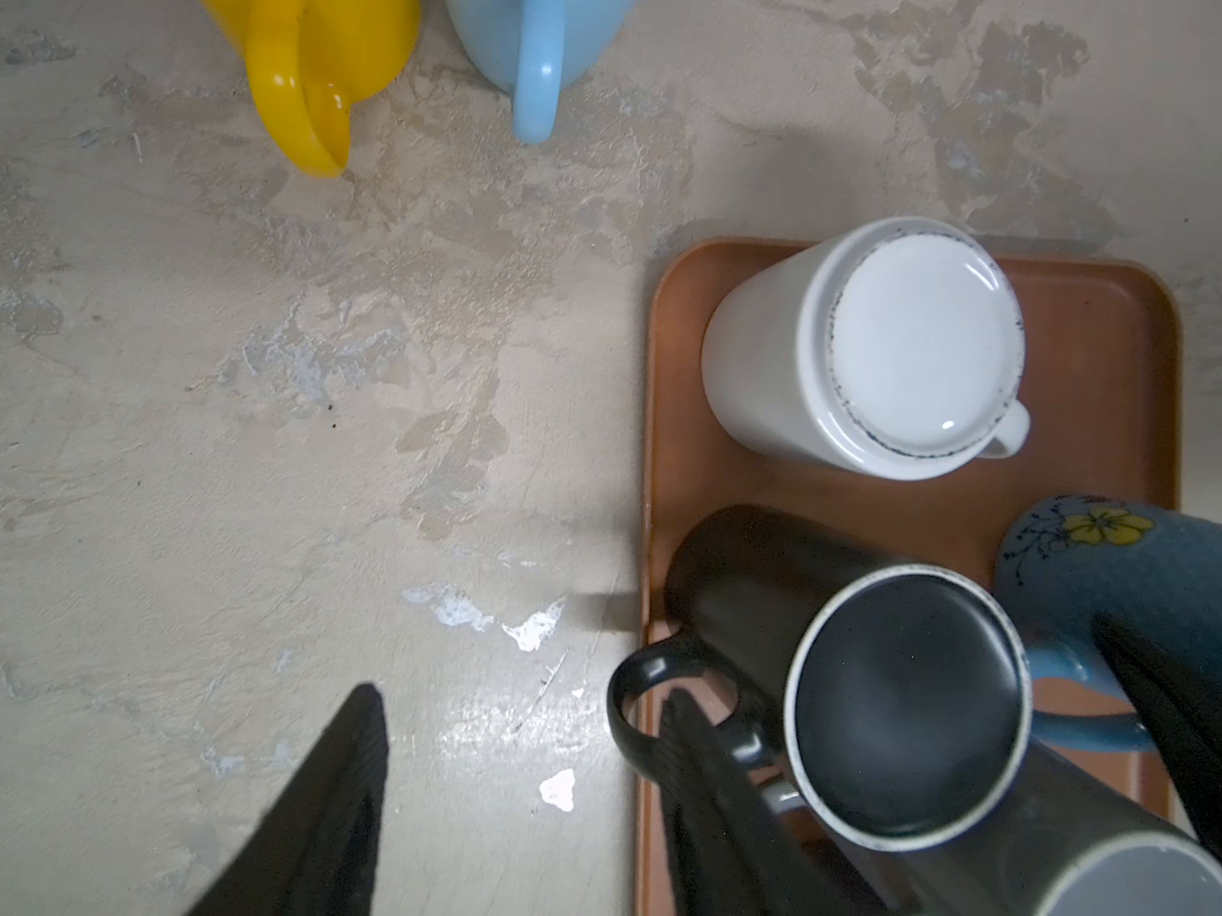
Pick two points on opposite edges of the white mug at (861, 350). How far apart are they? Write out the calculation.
Actual span ≈ 7.7 cm
Edge pixels: (831, 241), (898, 479)
Span in pixels = √((898 − 831)² + (479 − 241)²) = 247 px
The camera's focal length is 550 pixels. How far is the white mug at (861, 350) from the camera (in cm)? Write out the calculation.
Distance from the camera = focal length × actual span ÷ span in pixels = 550 × 7.7 ÷ 247 = 17.1 cm
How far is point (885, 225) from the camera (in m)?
0.181
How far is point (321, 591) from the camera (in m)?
0.241
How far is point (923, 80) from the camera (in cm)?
27.1
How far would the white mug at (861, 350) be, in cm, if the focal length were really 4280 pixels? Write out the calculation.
Distance from the camera = focal length × actual span ÷ span in pixels = 4280 × 7.7 ÷ 247 = 133.4 cm
